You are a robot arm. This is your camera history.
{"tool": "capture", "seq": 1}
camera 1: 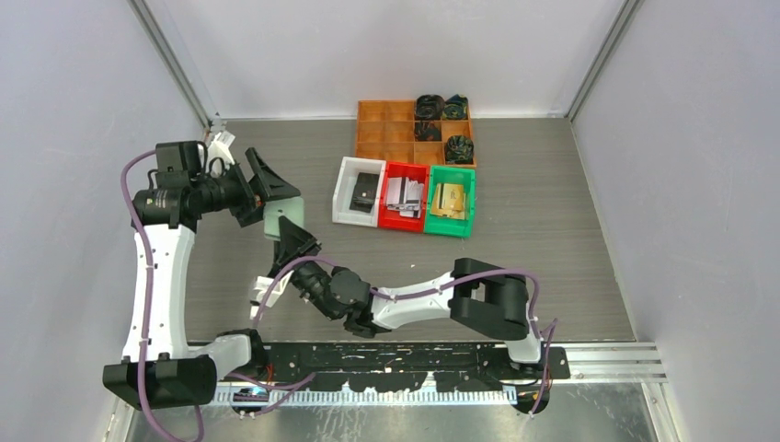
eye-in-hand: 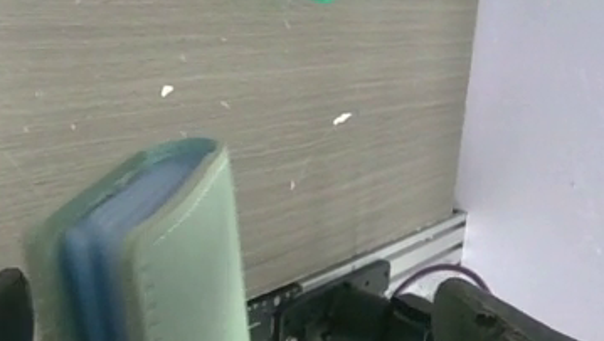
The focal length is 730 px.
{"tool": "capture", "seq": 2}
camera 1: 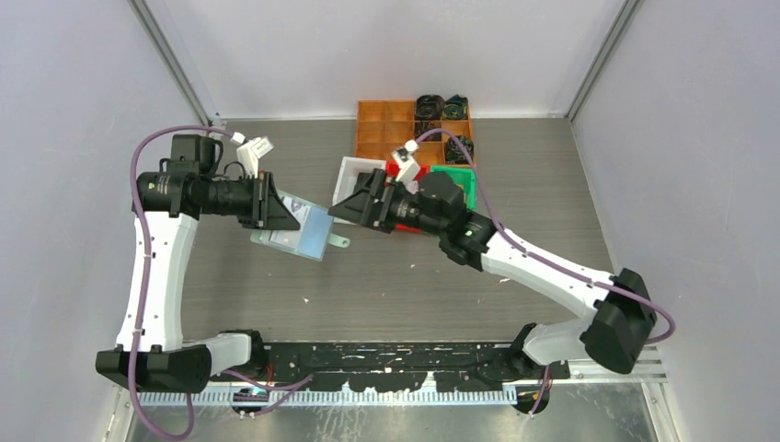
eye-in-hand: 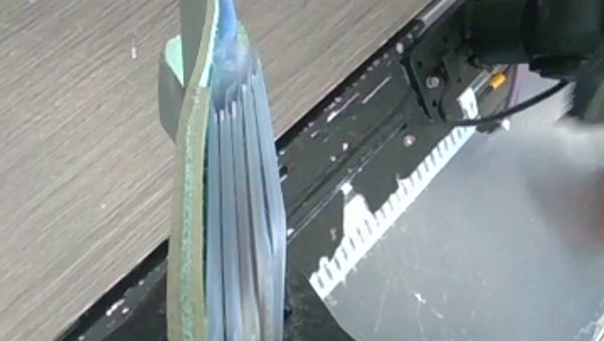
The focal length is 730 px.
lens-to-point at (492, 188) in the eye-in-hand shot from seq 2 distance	0.735 m
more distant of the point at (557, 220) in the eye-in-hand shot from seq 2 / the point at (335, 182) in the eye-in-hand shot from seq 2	The point at (557, 220) in the eye-in-hand shot from seq 2
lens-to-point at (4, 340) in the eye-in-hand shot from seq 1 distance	0.115 m
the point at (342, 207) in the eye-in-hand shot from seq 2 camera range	0.590 m
